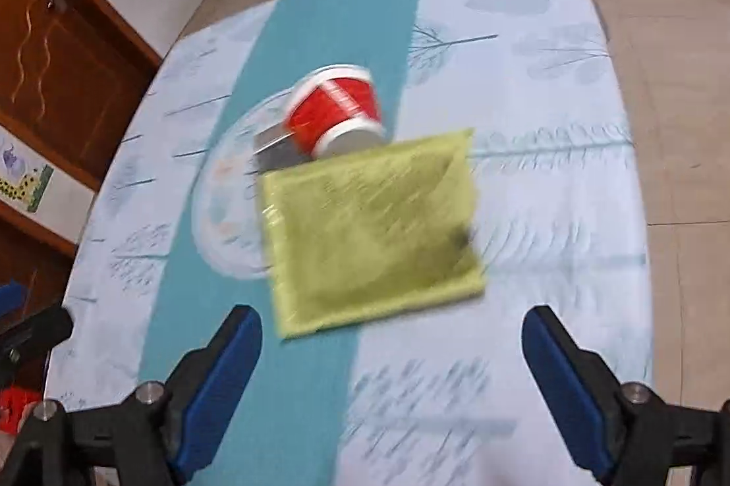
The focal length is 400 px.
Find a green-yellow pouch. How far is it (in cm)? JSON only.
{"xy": [373, 232], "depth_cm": 23.8}
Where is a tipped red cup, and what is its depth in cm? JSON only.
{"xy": [338, 110], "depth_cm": 28.1}
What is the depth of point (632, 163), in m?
0.236
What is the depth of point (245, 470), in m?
0.231
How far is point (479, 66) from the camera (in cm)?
32.3
